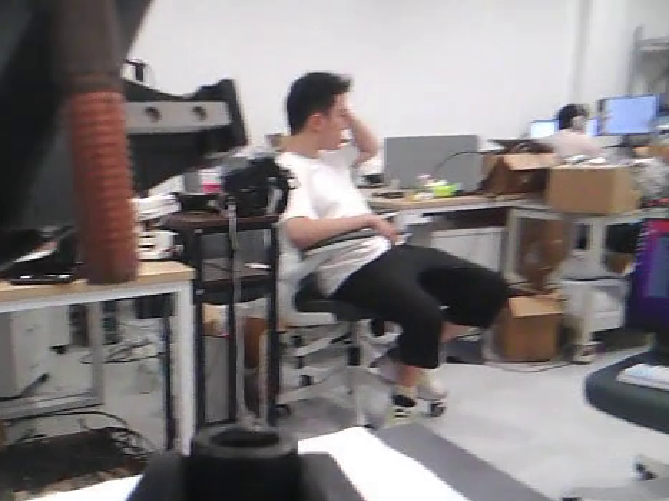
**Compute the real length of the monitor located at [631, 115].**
~0.434 meters.

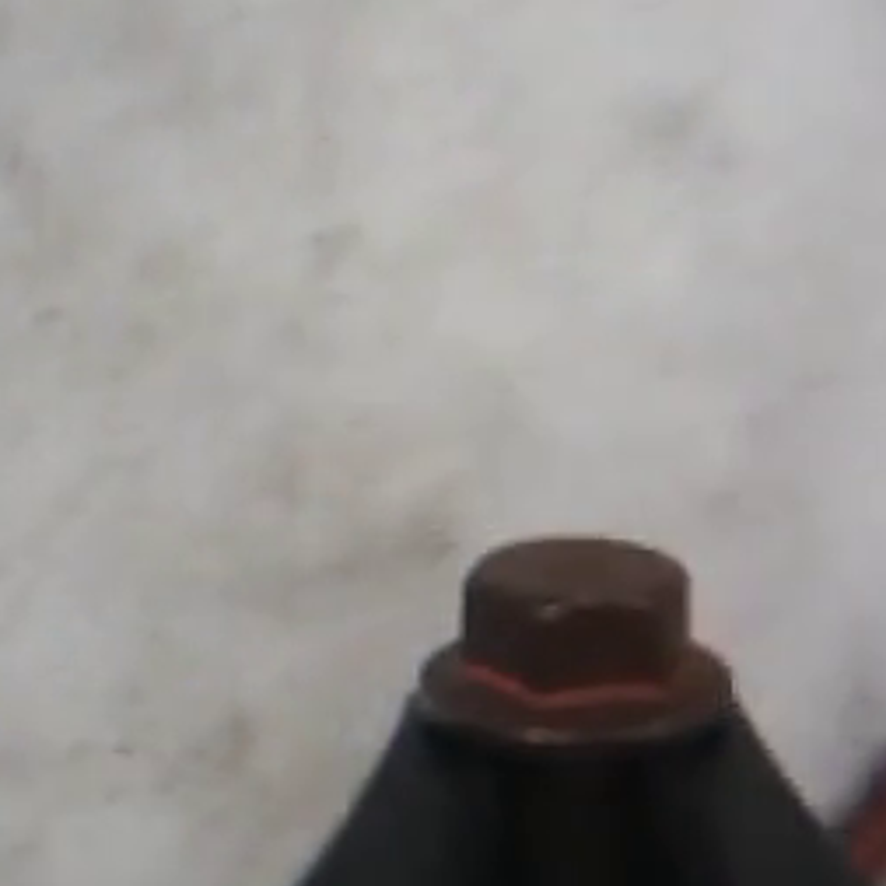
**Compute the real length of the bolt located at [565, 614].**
~0.013 meters.

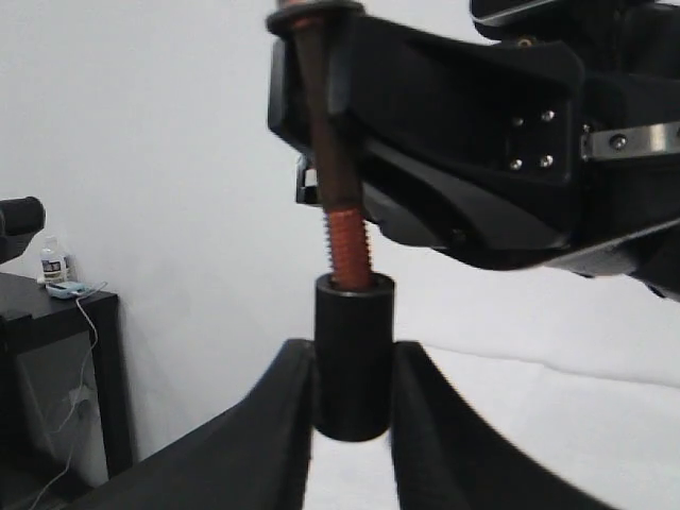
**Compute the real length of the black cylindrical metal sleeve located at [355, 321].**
~0.031 meters.

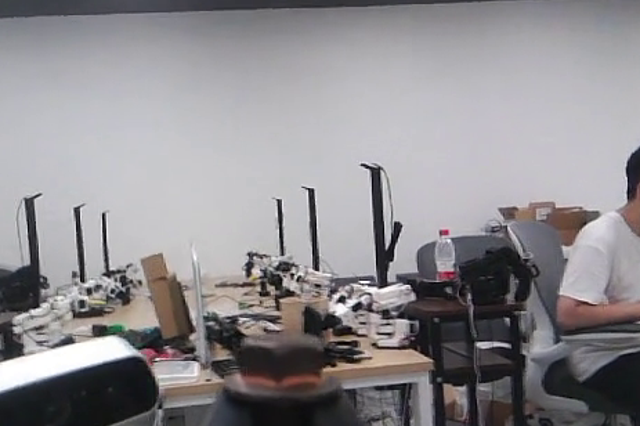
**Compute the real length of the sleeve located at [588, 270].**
~0.185 meters.

